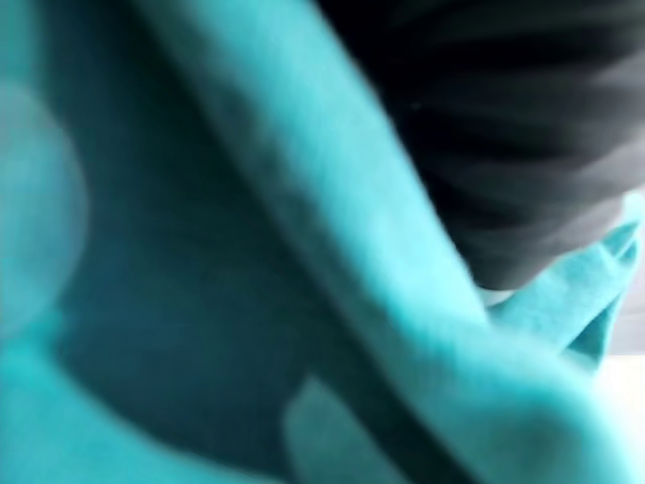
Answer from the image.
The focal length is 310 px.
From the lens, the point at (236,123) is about 8 cm away.
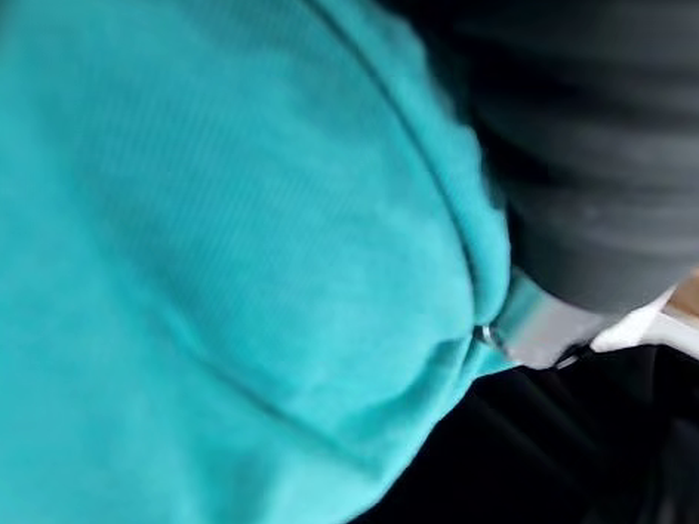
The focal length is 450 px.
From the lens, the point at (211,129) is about 6 cm away.
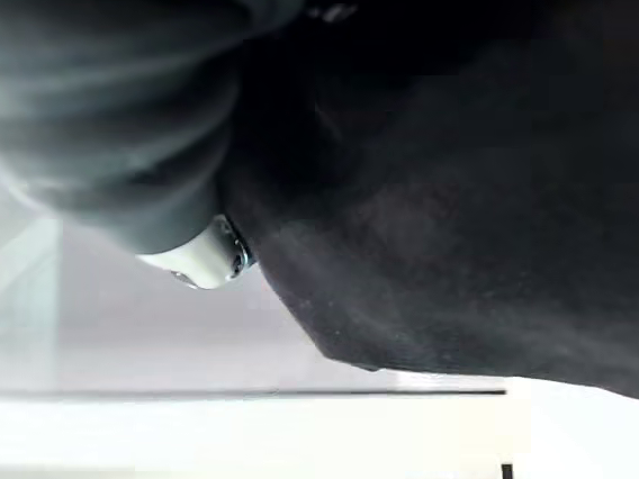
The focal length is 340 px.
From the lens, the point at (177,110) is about 8 cm away.
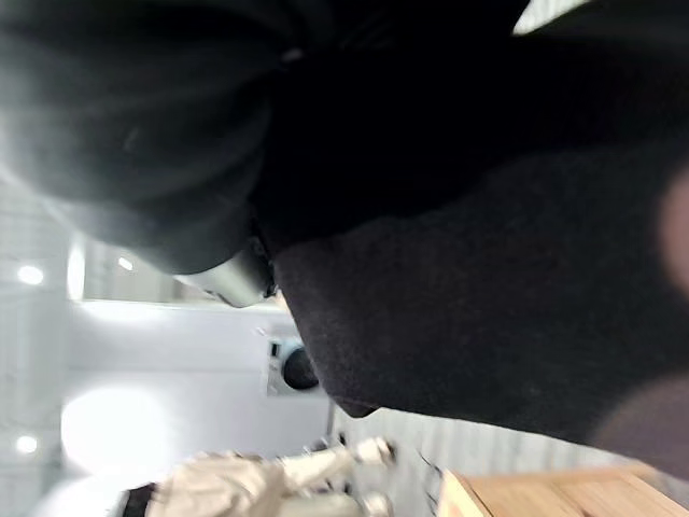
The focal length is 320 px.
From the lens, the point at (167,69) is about 5 cm away.
